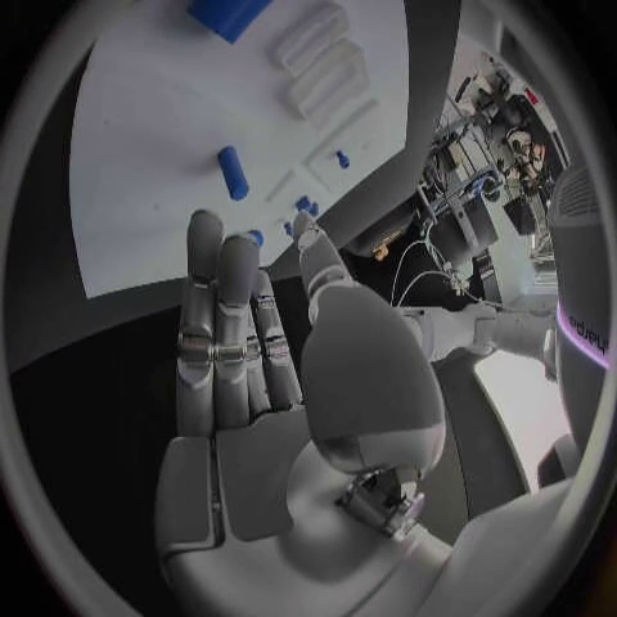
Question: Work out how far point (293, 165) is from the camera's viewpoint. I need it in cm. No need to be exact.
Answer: Approximately 18 cm.

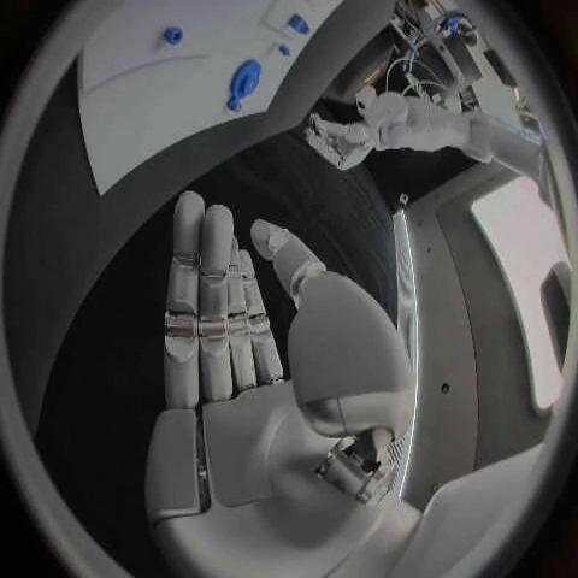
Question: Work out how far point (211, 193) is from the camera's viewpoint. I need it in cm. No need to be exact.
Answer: Approximately 33 cm.

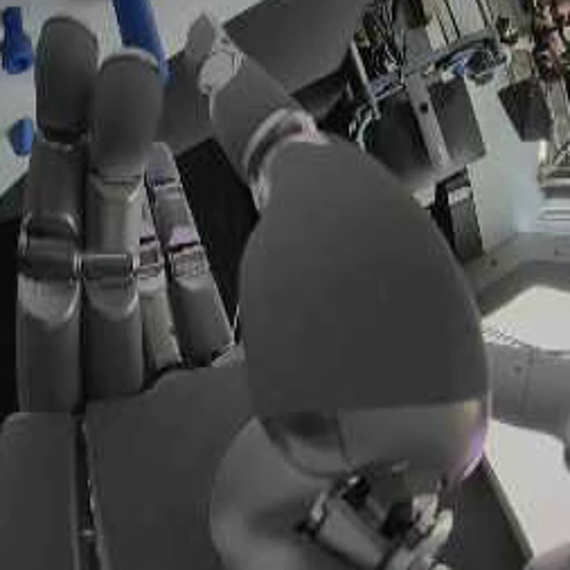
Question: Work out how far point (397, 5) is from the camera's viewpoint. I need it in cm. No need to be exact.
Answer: Approximately 102 cm.

